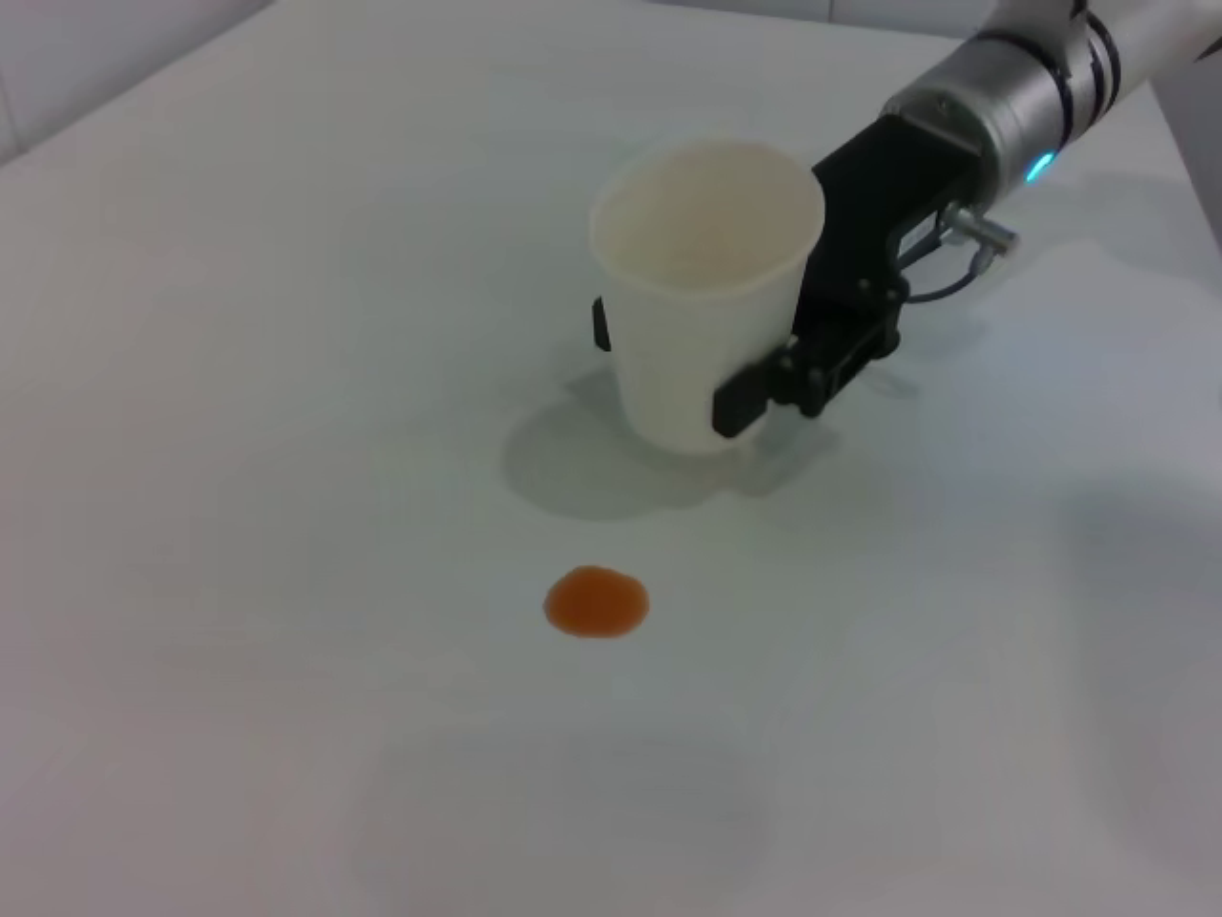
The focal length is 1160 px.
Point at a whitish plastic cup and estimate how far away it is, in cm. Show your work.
Position in the image: (707, 230)
Opposite edges: (642, 434), (731, 142)
Apparent size = √((731 − 642)² + (434 − 142)²) = 305 px
True size ≈ 9.9 cm
Depth = focal length × true size / apparent size = 1160 × 9.9 / 305 = 37.7 cm
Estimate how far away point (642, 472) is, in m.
0.409
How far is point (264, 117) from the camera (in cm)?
64.1
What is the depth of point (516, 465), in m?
0.409
